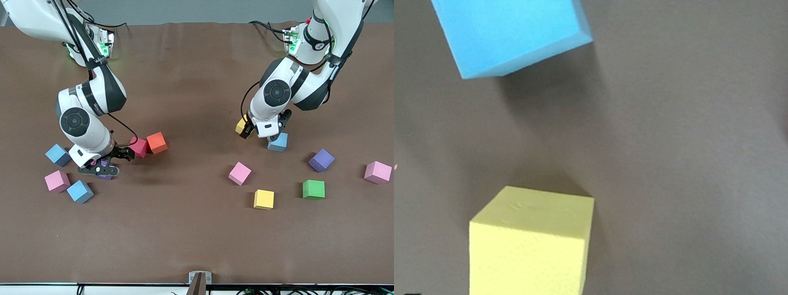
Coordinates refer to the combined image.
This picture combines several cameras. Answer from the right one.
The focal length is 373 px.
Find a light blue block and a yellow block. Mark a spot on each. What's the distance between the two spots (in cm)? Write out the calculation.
Light blue block: at (500, 4), depth ≈ 16.0 cm
Yellow block: at (529, 259), depth ≈ 18.7 cm
Offset in the image plane ≈ 11.7 cm
Depth offset = 18.7 - 16.0 = 2.7 cm
Total distance = √(offset in the image plane² + depth offset²) = √(11.7² + 2.7²) = 12.0 cm
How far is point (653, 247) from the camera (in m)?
0.243
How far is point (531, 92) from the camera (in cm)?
22.9
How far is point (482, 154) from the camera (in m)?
0.246
